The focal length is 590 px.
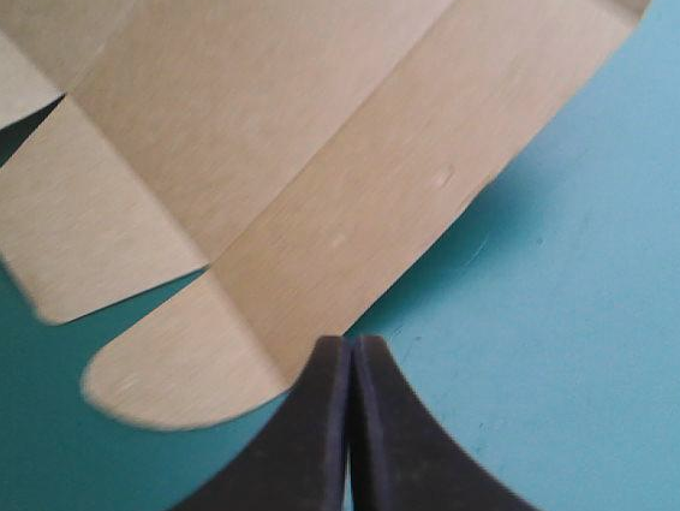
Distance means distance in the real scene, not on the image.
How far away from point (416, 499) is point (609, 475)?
30.1cm

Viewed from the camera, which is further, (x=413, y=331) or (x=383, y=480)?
(x=413, y=331)

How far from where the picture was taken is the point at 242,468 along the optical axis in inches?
2.96

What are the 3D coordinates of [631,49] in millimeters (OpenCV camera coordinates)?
(236, -166, 475)

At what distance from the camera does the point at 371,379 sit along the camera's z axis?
10.0 cm

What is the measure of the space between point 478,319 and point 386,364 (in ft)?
0.899

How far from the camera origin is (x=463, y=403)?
0.344 meters

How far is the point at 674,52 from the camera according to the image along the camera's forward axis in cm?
47.1

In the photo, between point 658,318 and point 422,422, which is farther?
point 658,318

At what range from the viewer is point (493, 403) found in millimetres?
343

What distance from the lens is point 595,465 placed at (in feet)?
1.068

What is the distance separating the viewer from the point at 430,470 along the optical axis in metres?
0.075

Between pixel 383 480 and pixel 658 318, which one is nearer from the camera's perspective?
pixel 383 480

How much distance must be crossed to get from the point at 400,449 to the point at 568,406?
0.961 ft

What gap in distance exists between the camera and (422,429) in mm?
86

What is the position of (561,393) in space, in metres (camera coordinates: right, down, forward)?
(0.126, 0.078, 0.344)

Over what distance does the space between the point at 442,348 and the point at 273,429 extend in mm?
285

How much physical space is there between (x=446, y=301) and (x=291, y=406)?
293mm

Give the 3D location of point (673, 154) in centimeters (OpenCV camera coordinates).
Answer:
(23.8, -7.2, 42.4)

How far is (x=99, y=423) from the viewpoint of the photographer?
33.4cm

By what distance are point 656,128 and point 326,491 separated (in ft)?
1.481
